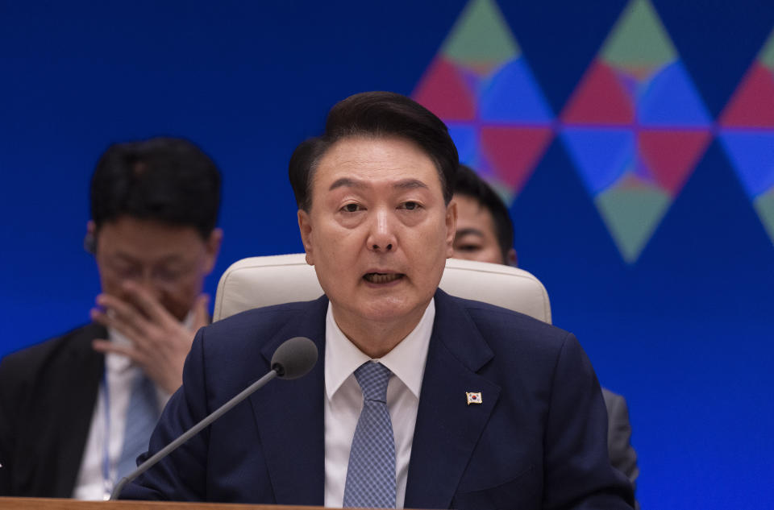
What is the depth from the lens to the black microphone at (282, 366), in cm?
485.4
